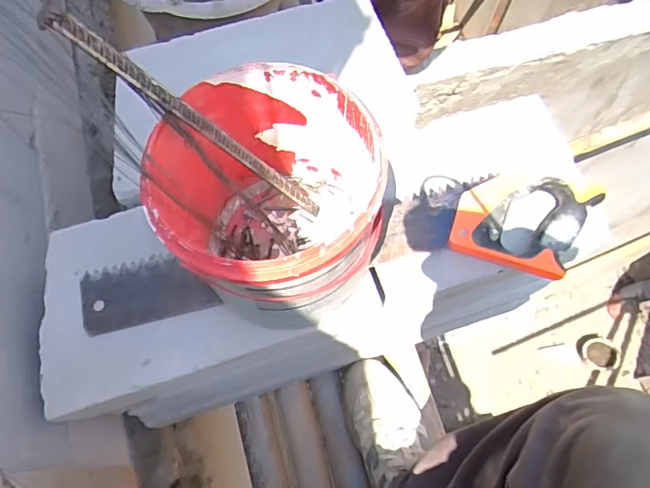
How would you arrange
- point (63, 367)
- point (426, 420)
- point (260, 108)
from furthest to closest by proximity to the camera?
1. point (426, 420)
2. point (63, 367)
3. point (260, 108)

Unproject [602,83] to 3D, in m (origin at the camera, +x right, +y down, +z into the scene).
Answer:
(0.674, -0.389, 1.235)

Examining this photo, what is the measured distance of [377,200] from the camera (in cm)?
37.0

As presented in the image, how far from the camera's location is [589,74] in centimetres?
117.8

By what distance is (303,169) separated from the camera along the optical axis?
1.840ft

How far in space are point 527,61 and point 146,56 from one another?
2.586ft

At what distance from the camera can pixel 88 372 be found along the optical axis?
0.51 metres

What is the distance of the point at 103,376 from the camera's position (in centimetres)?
51.2

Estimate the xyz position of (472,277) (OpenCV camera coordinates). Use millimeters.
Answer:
(157, 36, 542)

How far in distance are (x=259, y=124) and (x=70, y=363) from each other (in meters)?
0.31

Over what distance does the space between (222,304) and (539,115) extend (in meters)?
0.42

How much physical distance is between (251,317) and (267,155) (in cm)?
16.7

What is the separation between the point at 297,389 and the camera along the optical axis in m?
0.81

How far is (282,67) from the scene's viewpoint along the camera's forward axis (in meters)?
0.42

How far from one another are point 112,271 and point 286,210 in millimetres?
199

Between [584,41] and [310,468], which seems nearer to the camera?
[310,468]

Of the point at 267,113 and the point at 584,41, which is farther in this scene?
the point at 584,41

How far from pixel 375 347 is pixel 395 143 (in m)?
0.34

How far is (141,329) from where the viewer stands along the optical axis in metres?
0.52

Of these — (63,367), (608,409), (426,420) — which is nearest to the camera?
(608,409)

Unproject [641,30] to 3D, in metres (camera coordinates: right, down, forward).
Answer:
(0.669, -0.450, 1.076)

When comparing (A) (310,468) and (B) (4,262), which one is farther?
(A) (310,468)

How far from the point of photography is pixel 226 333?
0.51 metres
